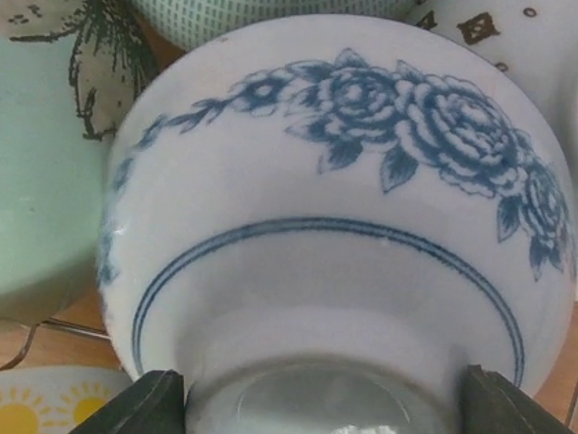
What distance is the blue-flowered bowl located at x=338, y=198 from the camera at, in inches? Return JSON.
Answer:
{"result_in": 3.5}
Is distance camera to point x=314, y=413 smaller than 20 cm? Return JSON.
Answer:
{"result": true}
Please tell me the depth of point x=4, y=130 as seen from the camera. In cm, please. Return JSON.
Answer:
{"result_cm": 11.2}
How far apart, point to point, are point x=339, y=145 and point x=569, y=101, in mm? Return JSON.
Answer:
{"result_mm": 65}
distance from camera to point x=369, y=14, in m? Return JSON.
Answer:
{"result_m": 0.139}
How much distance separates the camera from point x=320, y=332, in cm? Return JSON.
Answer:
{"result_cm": 8.5}
